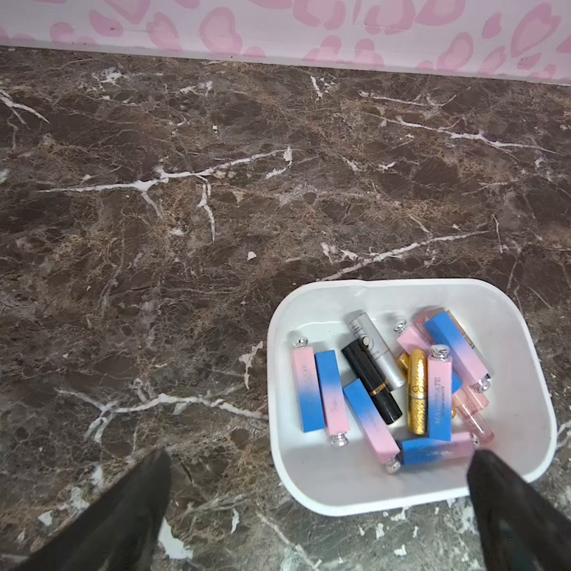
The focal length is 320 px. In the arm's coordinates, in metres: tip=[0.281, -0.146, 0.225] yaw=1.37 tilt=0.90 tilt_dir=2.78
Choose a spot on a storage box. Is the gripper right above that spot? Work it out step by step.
Storage box: at (338, 480)
Where the gripper would land: (278, 448)
Error right in the image ≈ 0.057 m
Error up in the image ≈ -0.025 m
Image right, in the arm's axes = (cos(yaw), sin(yaw)) = (cos(1.37), sin(1.37)) = (0.199, 0.980)
Image up, in the arm's axes = (-sin(yaw), cos(yaw)) = (-0.980, 0.199)
Move = error right × image right + error up × image up = 0.057 × (0.199, 0.980) + (-0.025) × (-0.980, 0.199) = (0.036, 0.051) m
New position = tip + move = (0.281, -0.146) + (0.036, 0.051) = (0.317, -0.095) m
Length of the move = √(0.036² + 0.051²) = 0.062 m
Lined up (within 0.02 m)? 0.062 ≥ 0.02, so no
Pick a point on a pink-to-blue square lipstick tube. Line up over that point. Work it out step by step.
Pink-to-blue square lipstick tube: at (303, 355)
Where the gripper would land: (278, 448)
Error right in the image ≈ 0.024 m
Error up in the image ≈ 0.073 m
Image right, in the arm's axes = (cos(yaw), sin(yaw)) = (cos(1.37), sin(1.37)) = (0.199, 0.980)
Image up, in the arm's axes = (-sin(yaw), cos(yaw)) = (-0.980, 0.199)
Move = error right × image right + error up × image up = 0.024 × (0.199, 0.980) + 0.073 × (-0.980, 0.199) = (-0.067, 0.038) m
New position = tip + move = (0.281, -0.146) + (-0.067, 0.038) = (0.214, -0.108) m
Length of the move = √((-0.067)² + 0.038²) = 0.077 m
Lined up to begin with (within 0.02 m)? 0.077 ≥ 0.02, so no
